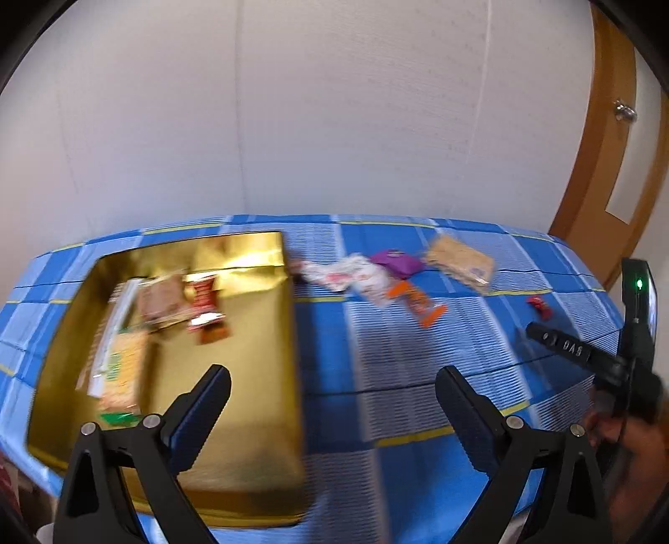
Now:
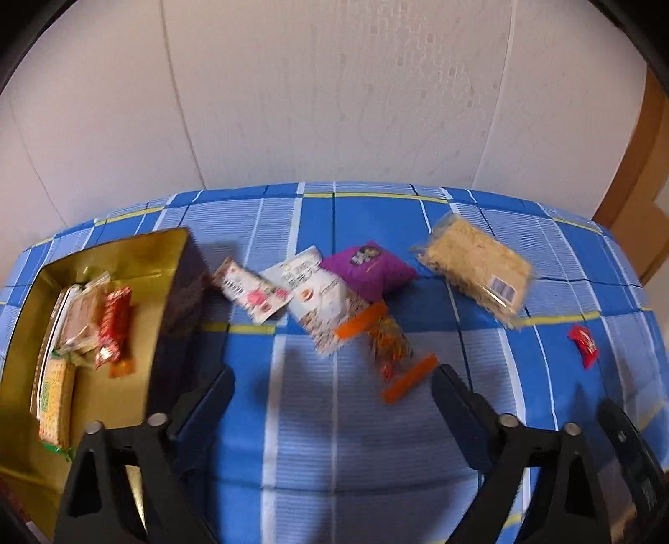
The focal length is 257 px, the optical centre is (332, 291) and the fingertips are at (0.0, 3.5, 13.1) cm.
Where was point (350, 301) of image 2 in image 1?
[392, 278]
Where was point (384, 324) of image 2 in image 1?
[413, 290]
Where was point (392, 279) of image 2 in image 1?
[413, 267]
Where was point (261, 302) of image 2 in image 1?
[336, 281]
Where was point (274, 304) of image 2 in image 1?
[344, 282]
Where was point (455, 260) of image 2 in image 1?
[447, 258]
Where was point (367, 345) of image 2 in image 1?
[405, 301]
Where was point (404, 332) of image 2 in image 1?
[425, 294]
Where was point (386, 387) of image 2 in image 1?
[421, 320]
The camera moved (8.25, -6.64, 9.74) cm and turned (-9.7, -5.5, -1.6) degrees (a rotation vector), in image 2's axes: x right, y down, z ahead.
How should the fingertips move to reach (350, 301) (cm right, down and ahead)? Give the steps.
Same point in image 1: (392, 278)
Lens distortion: small
Corrected for the turn = (392, 278) rotated by (9.7, 5.5, 1.6) degrees = (421, 235)
Disparity in x = 421 − 350 = 71 px
Pixels from centre = 421 − 332 = 89 px
Depth = (focal length × move right − pixels from centre × move ahead) ÷ disparity = (257 × 8.25 − 89 × 9.74) ÷ 71 = (2120.25 − 866.86) ÷ 71 = 1253.39 ÷ 71 = 17.7 cm
Right of the camera = (x − centre x) × depth ÷ focal length = (350 − 332) × 17.7 ÷ 257 = 1.2 cm
Down from the camera = (y − centre y) × depth ÷ focal length = (301 − 291) × 17.7 ÷ 257 = 0.7 cm
Offset = (right, down, depth) − fingertips = (1.2, 0.7, 17.7) − (0.0, 3.5, 13.1) = (1.2, -2.8, 4.6) cm
Between the fingers? no
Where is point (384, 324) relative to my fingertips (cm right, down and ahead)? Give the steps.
Same point in image 1: (413, 290)
Lens distortion: small
Corrected for the turn = (413, 290) rotated by (9.7, 5.5, 1.6) degrees = (443, 248)
Disparity in y = 248 − 324 = -76 px
Pixels from centre = 248 − 291 = -43 px
Depth = (focal length × move down − pixels from centre × move ahead) ÷ disparity = (257 × (-6.64) − (-43) × 9.74) ÷ (-76) = (-1706.48 − (-418.82)) ÷ (-76) = -1287.66 ÷ (-76) = 16.9 cm
Right of the camera = (x − centre x) × depth ÷ focal length = (384 − 332) × 16.9 ÷ 257 = 3.4 cm
Down from the camera = (y − centre y) × depth ÷ focal length = (324 − 291) × 16.9 ÷ 257 = 2.2 cm
Offset = (right, down, depth) − fingertips = (3.4, 2.2, 16.9) − (0.0, 3.5, 13.1) = (3.4, -1.3, 3.8) cm
Between the fingers? no
